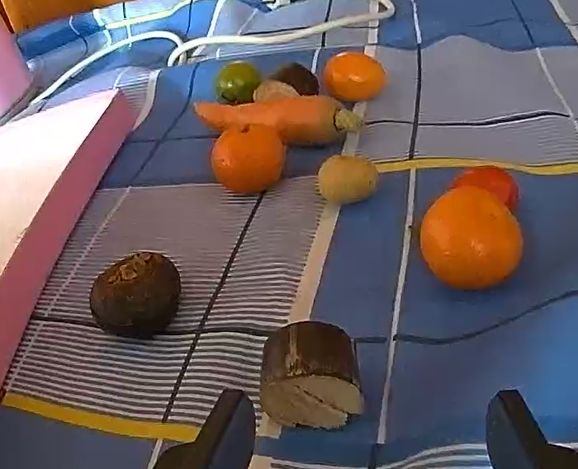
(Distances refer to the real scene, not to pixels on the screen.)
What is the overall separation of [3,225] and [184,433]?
22.8 cm

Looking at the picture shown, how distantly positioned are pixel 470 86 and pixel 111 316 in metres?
0.255

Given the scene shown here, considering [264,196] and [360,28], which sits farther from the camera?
[360,28]

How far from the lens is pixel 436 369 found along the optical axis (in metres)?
0.165

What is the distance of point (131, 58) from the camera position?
480 millimetres

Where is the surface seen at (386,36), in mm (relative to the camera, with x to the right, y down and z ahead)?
(75, -162, 386)

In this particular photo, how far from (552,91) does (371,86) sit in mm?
119

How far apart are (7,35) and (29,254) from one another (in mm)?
362

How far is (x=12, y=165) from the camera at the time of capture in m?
0.381

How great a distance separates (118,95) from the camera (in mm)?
340

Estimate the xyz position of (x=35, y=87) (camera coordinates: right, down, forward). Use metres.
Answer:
(-0.290, -0.166, 0.506)

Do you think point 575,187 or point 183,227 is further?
point 183,227

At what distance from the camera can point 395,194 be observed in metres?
0.244

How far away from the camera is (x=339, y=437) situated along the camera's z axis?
15.6 centimetres

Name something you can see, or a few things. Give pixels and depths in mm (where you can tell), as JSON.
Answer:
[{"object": "carrot", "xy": [272, 117]}, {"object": "red tomato", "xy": [486, 184]}, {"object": "yellowish fruit", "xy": [348, 177], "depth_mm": 239}, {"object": "large orange", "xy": [471, 235], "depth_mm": 176}, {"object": "dark round fruit", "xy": [134, 294], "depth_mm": 204}]

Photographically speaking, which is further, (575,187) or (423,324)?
(575,187)

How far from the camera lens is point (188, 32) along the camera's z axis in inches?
20.14

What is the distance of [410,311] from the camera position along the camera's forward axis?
188 millimetres
